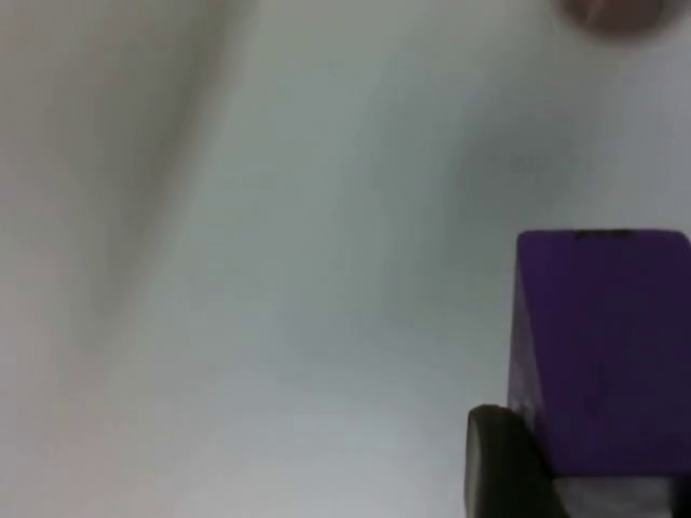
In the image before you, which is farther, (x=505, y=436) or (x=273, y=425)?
(x=273, y=425)

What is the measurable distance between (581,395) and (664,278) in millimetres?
29

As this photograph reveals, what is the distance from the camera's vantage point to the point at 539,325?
0.371 feet

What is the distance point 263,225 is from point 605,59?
0.547ft

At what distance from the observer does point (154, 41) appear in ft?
1.007

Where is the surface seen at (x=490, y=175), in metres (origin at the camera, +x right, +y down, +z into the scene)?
(0.065, -0.045, 0.292)

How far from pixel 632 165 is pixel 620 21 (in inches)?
2.43

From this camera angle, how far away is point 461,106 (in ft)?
0.966

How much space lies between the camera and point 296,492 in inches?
11.33

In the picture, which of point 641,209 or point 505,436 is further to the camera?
point 641,209

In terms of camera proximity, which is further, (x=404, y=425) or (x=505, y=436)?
(x=404, y=425)

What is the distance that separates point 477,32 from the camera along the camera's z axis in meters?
0.295

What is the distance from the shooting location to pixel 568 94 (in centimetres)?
29.1

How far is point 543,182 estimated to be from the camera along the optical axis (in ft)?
0.951

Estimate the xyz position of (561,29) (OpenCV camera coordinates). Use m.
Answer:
(0.096, -0.109, 0.292)

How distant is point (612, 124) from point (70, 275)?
25.1cm

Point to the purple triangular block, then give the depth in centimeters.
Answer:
(600, 344), 11.0 centimeters

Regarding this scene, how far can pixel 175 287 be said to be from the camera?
0.299 meters
